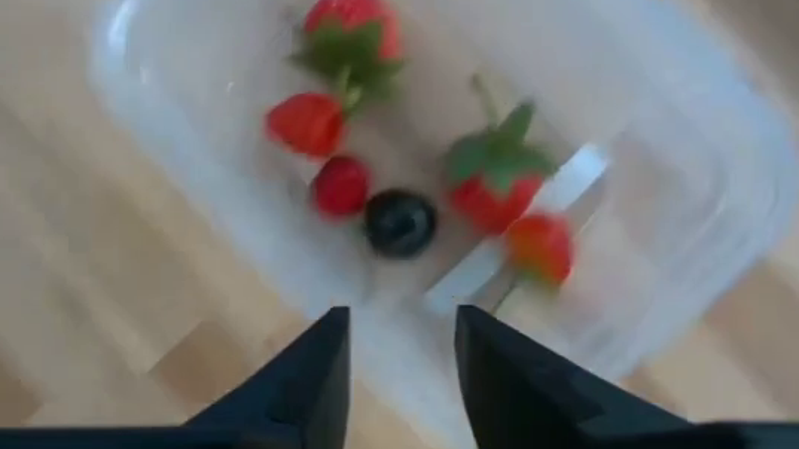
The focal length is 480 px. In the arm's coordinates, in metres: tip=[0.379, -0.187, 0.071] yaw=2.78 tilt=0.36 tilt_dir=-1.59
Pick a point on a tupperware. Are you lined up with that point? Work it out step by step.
Tupperware: pixel (652, 168)
Spot straight below the gripper: (414, 288)
Gap right in the picture ≈ 0.087 m
Gap up in the picture ≈ 0.046 m
Picture right, in the arm's axes = (cos(yaw), sin(yaw)) = (cos(2.78), sin(2.78)) = (-0.935, 0.354)
Picture up, in the arm's axes = (-sin(yaw), cos(yaw)) = (-0.354, -0.935)
Move = gap right × picture right + gap up × picture up = 0.087 × (-0.935, 0.354) + 0.046 × (-0.354, -0.935) = (-0.098, -0.012) m
Goal = tip + move = (0.379, -0.187) + (-0.098, -0.012) = (0.281, -0.199) m
Length of the move = √((-0.098)² + (-0.012)²) = 0.099 m
Lined up (within 0.02 m)? 0.099 ≥ 0.02, so no
